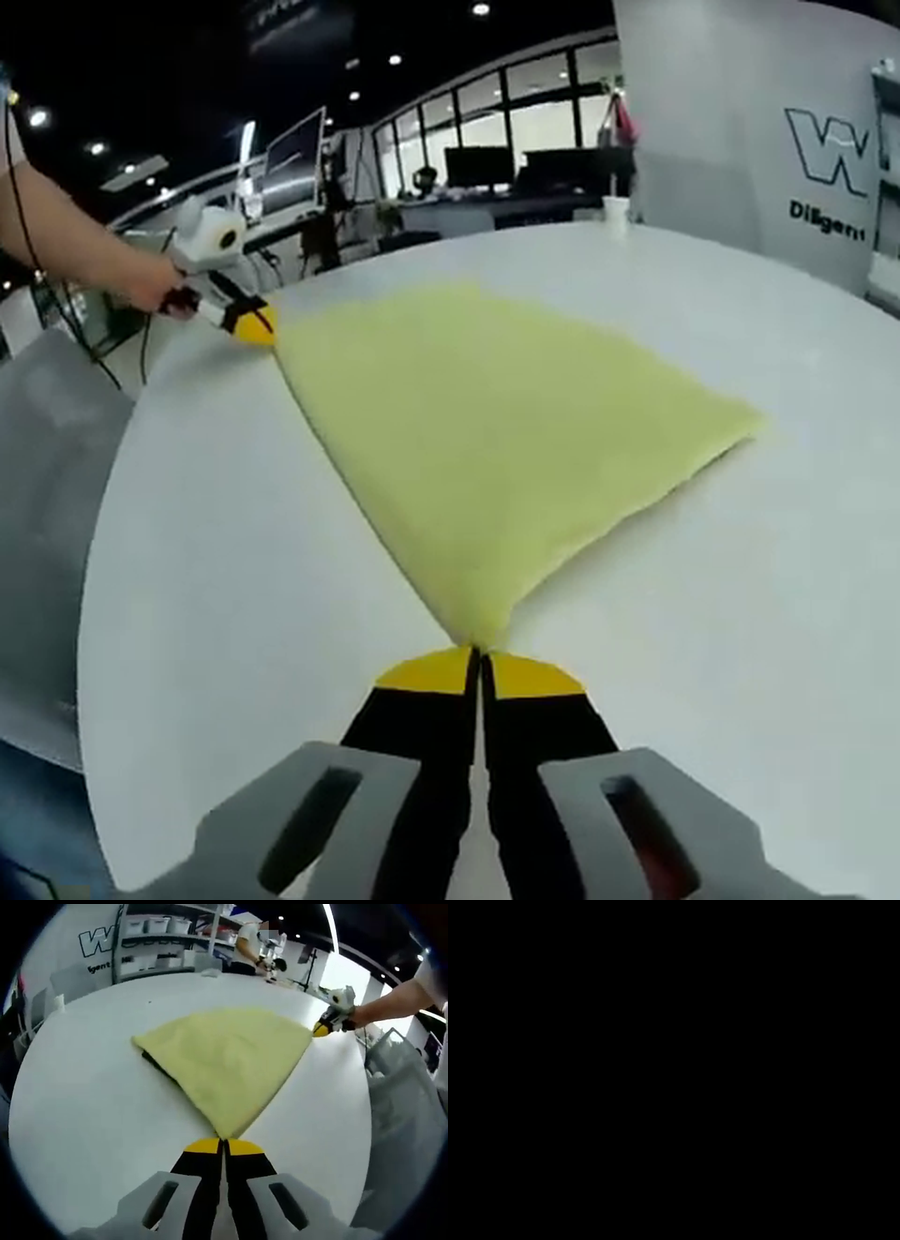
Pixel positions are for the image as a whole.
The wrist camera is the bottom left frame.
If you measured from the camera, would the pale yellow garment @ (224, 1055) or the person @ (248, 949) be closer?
the pale yellow garment
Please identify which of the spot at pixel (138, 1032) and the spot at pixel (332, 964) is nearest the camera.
the spot at pixel (138, 1032)
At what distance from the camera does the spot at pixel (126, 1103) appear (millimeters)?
128 mm
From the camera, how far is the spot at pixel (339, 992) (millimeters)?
272 mm
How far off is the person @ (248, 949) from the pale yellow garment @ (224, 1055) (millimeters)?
1532 mm
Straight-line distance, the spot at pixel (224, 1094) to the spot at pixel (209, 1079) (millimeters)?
24 mm
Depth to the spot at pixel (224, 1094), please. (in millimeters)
155 mm
